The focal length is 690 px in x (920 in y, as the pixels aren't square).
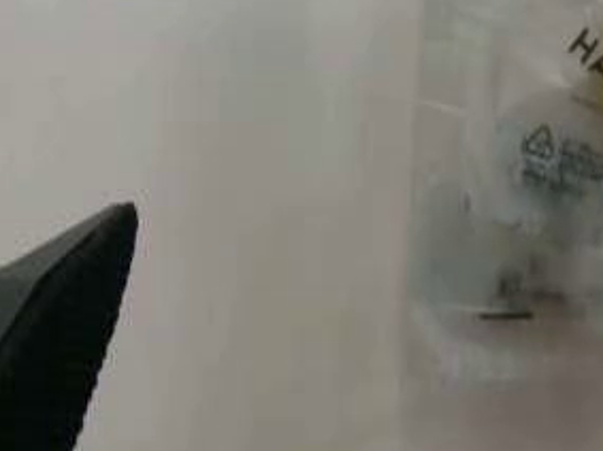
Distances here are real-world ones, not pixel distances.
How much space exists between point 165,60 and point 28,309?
42.1 cm

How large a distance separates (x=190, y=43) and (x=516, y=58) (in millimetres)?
224

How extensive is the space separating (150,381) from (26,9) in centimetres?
23.4

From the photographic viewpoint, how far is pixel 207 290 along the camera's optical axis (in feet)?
1.801

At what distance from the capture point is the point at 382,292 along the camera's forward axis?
544 mm

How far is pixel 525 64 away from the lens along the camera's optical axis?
416 millimetres

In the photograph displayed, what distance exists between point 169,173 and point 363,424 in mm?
224

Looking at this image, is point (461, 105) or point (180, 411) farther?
point (180, 411)

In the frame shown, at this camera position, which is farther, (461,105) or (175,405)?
(175,405)

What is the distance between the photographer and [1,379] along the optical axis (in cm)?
8.3

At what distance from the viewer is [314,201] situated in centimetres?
52.4

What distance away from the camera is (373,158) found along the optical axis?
512 mm

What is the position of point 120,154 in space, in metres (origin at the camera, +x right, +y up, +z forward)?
(-0.131, 0.039, 0.518)

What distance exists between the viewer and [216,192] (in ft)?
1.722

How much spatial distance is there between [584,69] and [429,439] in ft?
0.902

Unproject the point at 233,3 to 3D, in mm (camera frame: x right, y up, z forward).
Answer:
(-46, 116, 485)

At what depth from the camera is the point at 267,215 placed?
0.529m

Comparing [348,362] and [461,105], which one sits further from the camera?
[348,362]

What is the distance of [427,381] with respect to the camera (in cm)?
56.6

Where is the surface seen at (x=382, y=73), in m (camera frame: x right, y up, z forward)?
(0.060, 0.082, 0.494)

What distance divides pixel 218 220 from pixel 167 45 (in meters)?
0.104
